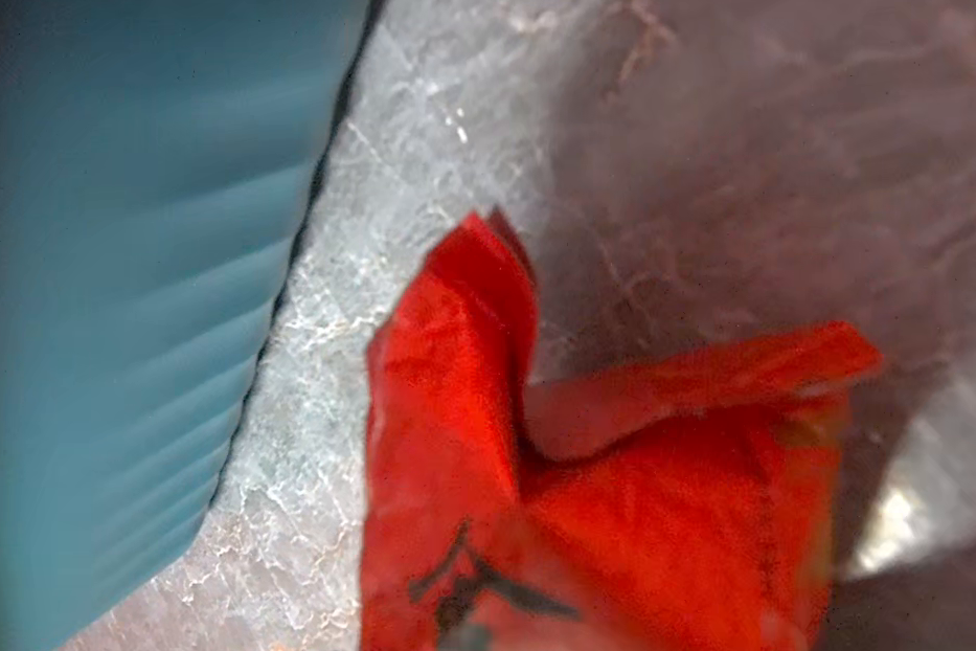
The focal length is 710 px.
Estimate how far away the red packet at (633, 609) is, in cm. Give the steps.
True size ≈ 4.8 cm
Endpoints: (363, 548), (809, 650)
Apparent size = √((809 − 363)² + (650 − 548)²) = 458 px
Depth = focal length × true size ÷ apparent size = 710 × 4.8 ÷ 458 = 7.4 cm
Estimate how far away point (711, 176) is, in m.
0.082
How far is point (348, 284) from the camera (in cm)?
12.9
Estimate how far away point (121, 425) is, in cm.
11.3
